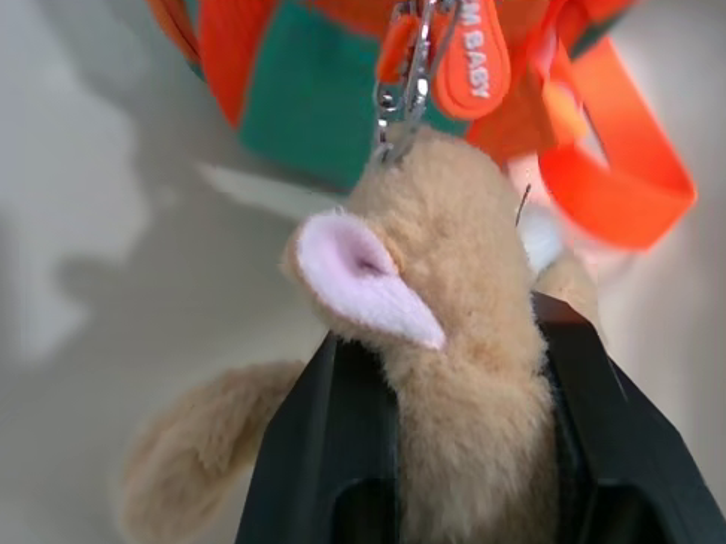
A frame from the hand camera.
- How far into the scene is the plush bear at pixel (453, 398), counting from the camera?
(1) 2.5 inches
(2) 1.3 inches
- (1)
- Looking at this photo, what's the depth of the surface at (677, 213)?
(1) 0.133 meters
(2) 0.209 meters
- (2)
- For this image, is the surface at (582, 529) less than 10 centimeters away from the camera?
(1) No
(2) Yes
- (2)
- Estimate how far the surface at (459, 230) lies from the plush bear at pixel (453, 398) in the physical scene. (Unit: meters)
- 0.023 meters.
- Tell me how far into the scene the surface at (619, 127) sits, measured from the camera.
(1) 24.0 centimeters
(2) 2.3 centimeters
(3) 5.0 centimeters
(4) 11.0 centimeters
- (1)
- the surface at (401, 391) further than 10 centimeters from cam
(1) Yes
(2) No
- (2)
